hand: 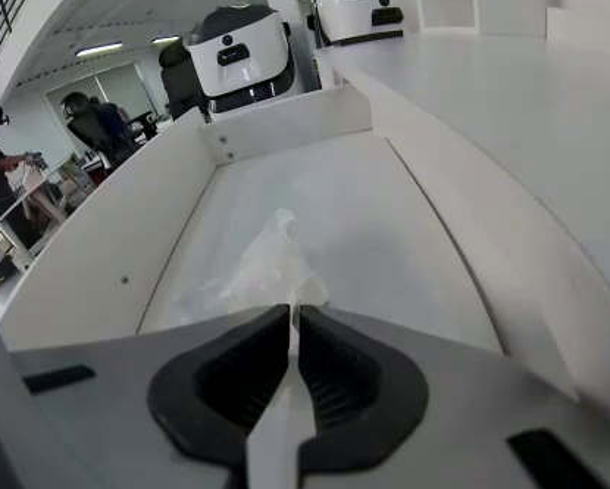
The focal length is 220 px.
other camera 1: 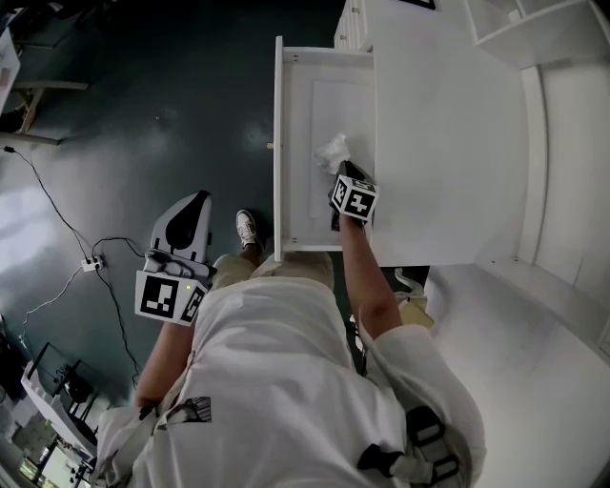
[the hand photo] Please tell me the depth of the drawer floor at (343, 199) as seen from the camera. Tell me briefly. Looks like 231mm.
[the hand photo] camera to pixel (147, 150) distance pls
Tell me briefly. I'd say 209mm.
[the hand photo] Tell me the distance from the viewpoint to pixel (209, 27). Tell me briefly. Maybe 693mm.
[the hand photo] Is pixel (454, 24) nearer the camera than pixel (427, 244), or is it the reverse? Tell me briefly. It's pixel (427, 244).
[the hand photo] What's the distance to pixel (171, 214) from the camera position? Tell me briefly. Close to 248mm.
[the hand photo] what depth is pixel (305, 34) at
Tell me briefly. 1139mm or so.
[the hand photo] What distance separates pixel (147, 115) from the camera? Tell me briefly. Roughly 1321mm.
